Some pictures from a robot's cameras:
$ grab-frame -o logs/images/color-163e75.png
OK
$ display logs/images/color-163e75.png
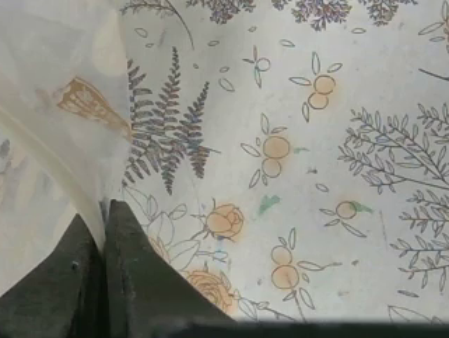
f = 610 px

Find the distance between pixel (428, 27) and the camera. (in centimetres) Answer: 28.1 cm
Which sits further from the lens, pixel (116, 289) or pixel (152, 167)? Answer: pixel (152, 167)
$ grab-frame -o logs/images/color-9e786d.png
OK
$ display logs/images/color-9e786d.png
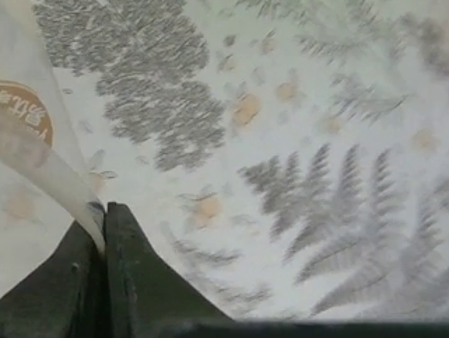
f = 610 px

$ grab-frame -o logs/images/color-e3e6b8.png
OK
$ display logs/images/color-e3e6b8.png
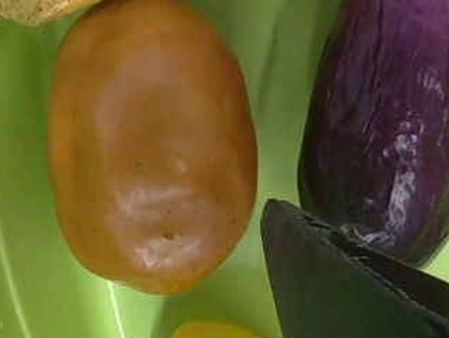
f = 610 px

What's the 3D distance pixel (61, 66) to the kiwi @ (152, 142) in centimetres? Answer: 3.7 cm
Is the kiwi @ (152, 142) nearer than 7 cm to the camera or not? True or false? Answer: false
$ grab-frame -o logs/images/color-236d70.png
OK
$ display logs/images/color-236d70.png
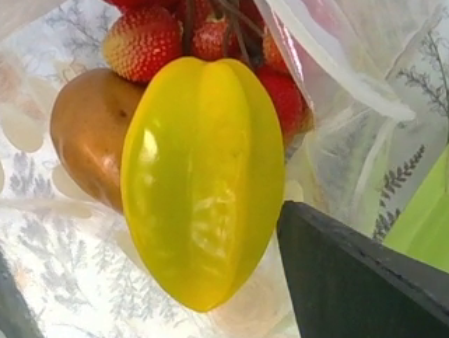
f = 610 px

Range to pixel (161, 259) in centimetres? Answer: 23.1 cm
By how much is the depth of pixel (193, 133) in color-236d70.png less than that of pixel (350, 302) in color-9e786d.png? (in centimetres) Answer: 11.2 cm
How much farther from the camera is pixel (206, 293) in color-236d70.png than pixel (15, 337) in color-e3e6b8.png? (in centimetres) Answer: 4.4 cm
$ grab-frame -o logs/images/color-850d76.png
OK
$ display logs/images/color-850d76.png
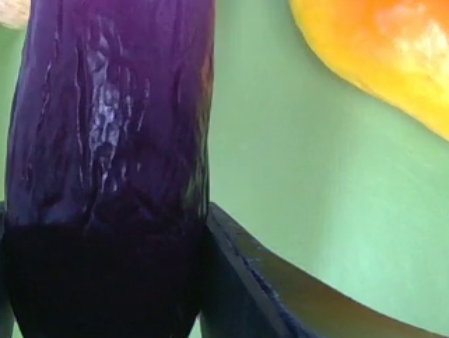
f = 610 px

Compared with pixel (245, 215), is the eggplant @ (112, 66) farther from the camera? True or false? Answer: false
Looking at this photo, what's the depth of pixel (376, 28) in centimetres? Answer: 25.3 cm
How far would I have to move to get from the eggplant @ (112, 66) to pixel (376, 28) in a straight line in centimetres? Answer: 17.0 cm
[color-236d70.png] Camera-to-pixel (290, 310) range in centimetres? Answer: 32.4 cm
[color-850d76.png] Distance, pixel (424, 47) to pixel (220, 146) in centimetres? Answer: 10.0 cm
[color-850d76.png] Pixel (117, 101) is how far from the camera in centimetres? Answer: 10.8 cm
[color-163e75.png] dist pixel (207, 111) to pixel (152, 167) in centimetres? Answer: 4.3 cm
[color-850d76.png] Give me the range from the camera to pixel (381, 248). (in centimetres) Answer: 29.0 cm
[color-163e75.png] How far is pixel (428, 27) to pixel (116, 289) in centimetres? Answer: 23.0 cm
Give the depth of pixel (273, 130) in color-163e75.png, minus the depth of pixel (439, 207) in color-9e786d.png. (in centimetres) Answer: -6.9 cm
